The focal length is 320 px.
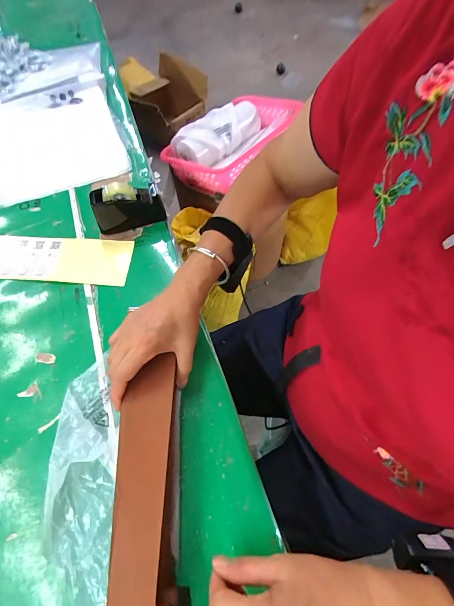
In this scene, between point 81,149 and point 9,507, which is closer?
point 9,507

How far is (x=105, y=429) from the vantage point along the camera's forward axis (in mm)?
398

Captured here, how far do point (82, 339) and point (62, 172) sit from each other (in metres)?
0.61

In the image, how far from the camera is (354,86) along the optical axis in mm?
240

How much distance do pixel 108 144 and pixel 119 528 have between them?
0.86 metres

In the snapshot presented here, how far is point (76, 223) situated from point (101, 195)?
104mm

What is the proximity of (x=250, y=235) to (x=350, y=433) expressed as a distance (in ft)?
0.89

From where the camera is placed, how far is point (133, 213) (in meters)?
0.54

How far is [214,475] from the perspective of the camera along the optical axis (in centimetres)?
37.4

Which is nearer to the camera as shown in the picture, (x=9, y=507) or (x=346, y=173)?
(x=346, y=173)

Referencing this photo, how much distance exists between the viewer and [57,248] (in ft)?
1.75

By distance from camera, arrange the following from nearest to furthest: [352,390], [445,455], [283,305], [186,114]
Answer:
[445,455] → [352,390] → [283,305] → [186,114]

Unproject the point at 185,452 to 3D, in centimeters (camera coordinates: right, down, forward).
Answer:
(-5.0, 17.9, 38.4)

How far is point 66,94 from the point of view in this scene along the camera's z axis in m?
0.67

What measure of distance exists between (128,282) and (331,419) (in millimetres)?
352

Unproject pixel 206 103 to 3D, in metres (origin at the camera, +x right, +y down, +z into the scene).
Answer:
(-0.094, -0.910, 1.451)

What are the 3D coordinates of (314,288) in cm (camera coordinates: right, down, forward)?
(31.6, -5.4, 115.9)

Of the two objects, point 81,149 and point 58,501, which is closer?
point 58,501

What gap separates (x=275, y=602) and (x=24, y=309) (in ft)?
1.54

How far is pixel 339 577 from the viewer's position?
269 mm

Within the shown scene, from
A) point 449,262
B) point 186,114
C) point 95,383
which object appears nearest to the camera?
point 449,262

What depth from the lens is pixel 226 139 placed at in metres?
0.83

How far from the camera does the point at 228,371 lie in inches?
21.45
